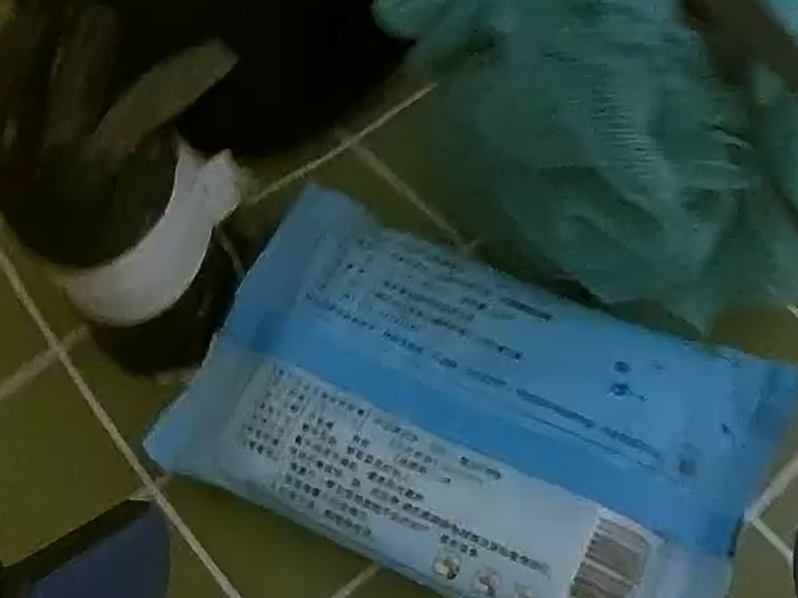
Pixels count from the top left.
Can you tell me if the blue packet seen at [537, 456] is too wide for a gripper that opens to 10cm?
no

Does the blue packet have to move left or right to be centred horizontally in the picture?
left

